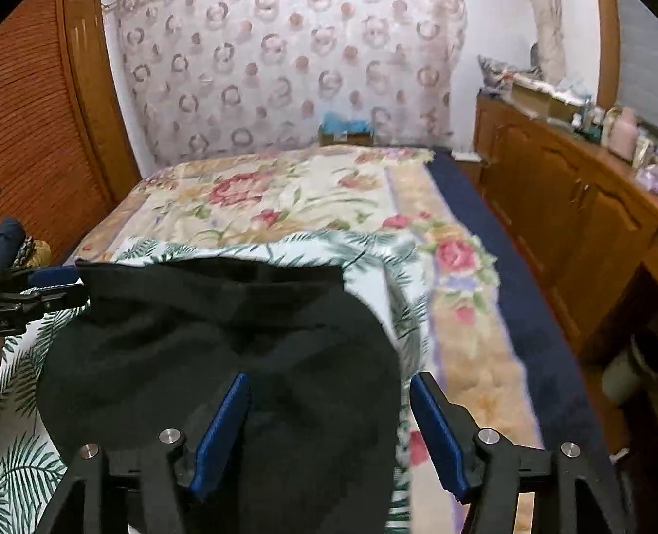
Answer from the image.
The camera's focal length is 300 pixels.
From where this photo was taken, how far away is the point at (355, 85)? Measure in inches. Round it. 67 inches
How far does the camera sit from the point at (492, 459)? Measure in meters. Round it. 0.06 meters
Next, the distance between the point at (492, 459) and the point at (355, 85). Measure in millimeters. 2050 millimeters
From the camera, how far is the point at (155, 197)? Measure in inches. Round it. 45 inches
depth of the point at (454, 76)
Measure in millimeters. 1583 millimeters
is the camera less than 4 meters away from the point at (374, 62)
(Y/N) Y
